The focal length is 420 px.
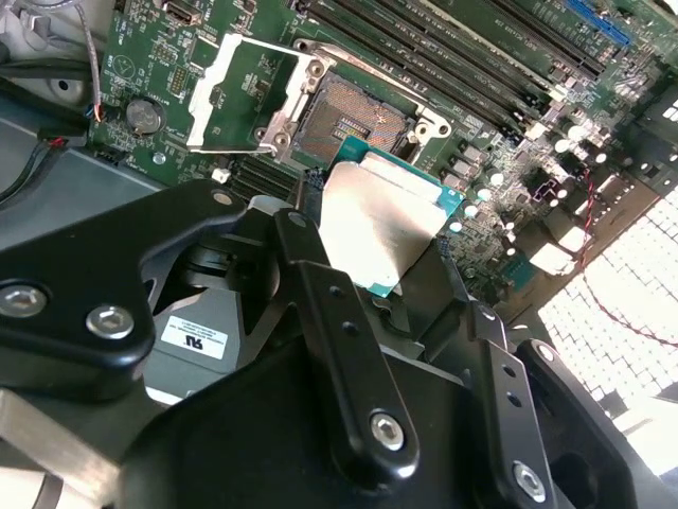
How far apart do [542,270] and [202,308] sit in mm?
226

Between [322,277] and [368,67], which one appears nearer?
[322,277]

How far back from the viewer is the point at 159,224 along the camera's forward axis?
8.6 cm

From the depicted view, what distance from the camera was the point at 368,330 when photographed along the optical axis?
3.19 inches

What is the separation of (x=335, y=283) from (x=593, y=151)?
0.233 metres

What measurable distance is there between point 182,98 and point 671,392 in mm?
291

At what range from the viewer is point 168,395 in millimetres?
169

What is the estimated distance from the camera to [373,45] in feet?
0.732

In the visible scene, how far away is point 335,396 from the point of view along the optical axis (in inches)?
2.55

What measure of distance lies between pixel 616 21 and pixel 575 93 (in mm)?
40

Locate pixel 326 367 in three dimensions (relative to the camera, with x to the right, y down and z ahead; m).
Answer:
(-0.002, 0.019, 0.070)

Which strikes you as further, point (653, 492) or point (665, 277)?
point (665, 277)

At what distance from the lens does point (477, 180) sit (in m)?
0.268

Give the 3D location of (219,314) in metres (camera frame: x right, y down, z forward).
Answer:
(-0.063, 0.033, 0.223)

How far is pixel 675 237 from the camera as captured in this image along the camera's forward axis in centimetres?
21.6

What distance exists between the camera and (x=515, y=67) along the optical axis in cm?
22.6

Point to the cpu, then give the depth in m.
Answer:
(376,229), 0.148 m

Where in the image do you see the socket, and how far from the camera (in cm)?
(355, 116), 24.4 cm

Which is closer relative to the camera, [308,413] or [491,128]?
[308,413]
